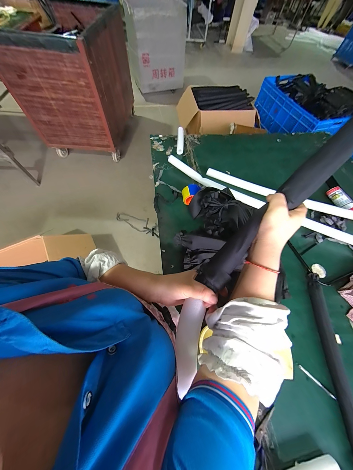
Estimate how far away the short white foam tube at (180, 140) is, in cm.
110.2
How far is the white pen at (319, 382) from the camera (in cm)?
55.7
